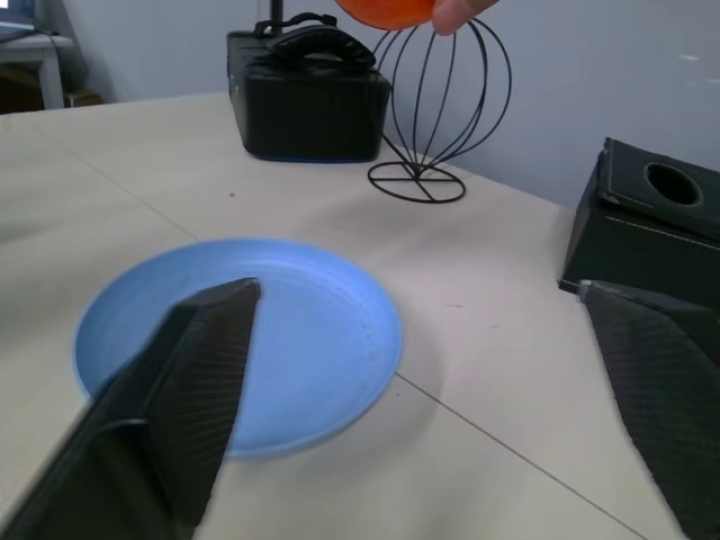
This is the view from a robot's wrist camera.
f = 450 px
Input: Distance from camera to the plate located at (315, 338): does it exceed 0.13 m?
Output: Yes
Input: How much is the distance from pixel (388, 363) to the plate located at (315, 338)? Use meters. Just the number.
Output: 0.062
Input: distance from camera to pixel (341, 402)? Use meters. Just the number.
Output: 0.260
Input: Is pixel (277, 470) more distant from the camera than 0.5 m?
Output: No
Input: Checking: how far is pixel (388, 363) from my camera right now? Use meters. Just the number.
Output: 0.277
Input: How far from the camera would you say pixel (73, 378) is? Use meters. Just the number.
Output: 0.257
